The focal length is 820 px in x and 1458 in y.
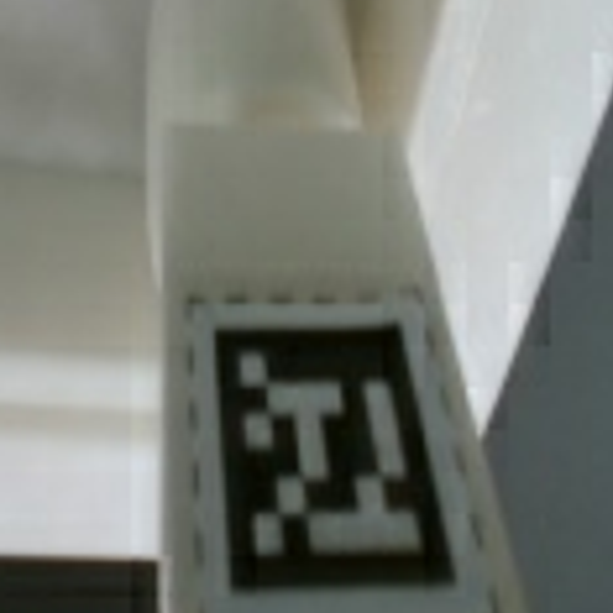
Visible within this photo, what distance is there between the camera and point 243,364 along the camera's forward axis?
8.7 cm

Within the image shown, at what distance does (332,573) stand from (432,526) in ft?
0.034

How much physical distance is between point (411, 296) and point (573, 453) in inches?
5.08

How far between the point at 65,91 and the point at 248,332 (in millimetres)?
65

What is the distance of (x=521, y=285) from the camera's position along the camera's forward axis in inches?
5.39

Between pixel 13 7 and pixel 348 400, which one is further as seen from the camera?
pixel 13 7

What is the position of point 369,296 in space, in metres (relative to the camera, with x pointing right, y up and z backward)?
(0.007, 0.001, -0.094)

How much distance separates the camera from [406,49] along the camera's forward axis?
12.3 cm

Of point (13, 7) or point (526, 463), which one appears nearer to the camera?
point (13, 7)

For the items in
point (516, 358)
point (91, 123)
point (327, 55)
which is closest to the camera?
point (327, 55)

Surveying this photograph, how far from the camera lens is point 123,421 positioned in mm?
138

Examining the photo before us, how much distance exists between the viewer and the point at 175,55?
122 millimetres

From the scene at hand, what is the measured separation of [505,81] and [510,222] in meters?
0.016

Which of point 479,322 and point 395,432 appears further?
point 479,322

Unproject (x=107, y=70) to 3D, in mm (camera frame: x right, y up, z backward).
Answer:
(-34, 23, -139)

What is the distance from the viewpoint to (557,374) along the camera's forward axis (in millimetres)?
196

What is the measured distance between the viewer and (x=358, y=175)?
10.5 centimetres

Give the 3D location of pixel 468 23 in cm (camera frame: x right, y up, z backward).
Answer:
(2.1, 2.1, -11.3)

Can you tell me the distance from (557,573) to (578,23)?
0.453ft

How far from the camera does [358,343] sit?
0.298ft

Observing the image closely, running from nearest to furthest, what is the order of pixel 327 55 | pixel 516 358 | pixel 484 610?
pixel 484 610, pixel 327 55, pixel 516 358

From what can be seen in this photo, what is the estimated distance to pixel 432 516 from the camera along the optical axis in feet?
0.264

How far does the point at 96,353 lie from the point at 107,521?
0.073 ft
